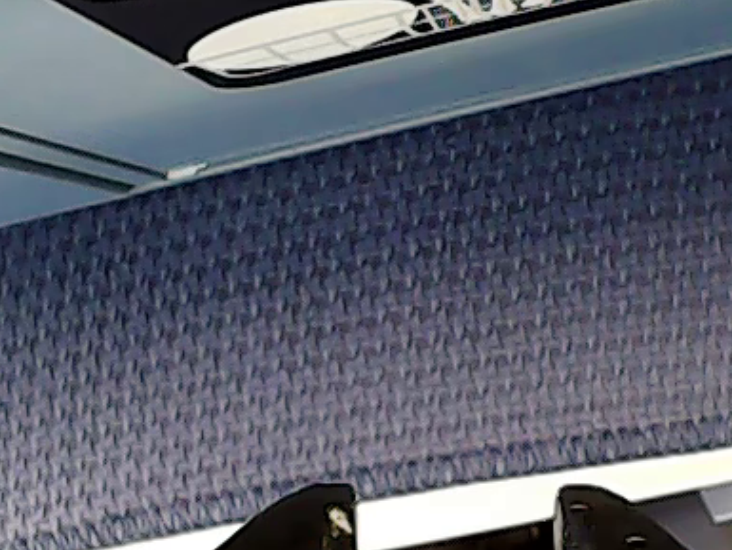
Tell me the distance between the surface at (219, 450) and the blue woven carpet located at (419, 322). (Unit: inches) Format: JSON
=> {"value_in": 2.7}
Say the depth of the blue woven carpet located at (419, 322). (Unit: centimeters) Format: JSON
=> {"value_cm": 34.7}
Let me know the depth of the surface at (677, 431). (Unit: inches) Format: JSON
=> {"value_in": 13.4}
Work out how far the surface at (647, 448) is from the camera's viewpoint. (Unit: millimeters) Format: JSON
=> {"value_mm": 342}
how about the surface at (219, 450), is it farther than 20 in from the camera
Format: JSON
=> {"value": false}
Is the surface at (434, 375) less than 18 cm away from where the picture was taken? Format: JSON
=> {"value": false}
